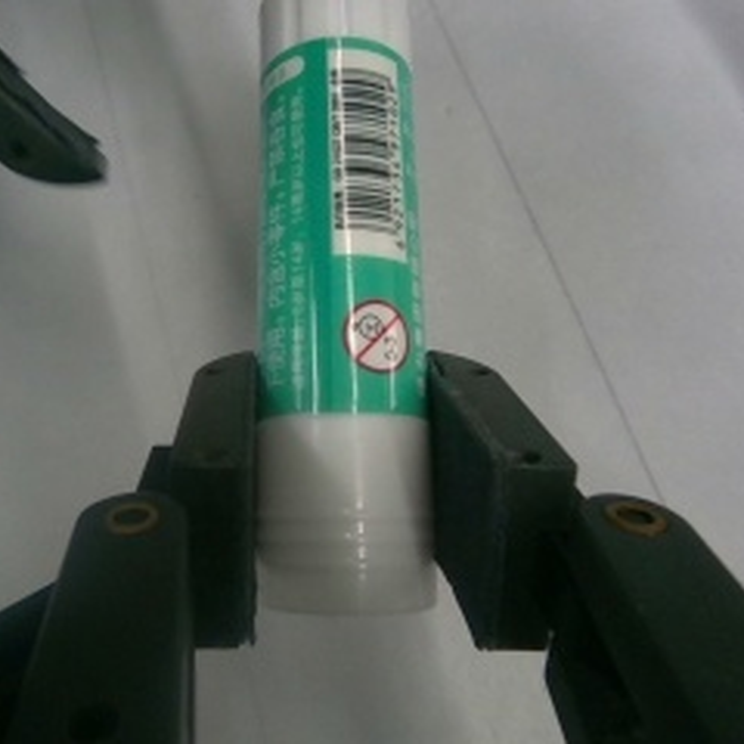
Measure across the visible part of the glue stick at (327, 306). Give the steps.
Real span ≈ 1.9 cm
Endpoints: (261, 306), (420, 306)
Apparent span = 420 - 261 = 159 px
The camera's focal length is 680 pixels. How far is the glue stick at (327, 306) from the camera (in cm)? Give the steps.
Depth = focal length * real span / apparent span = 680 * 1.9 / 159 = 8.1 cm
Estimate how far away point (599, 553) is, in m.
0.062
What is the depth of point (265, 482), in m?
0.080
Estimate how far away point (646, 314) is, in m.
0.152
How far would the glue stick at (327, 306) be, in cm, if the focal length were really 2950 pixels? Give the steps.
Depth = focal length * real span / apparent span = 2950 * 1.9 / 159 = 35.3 cm
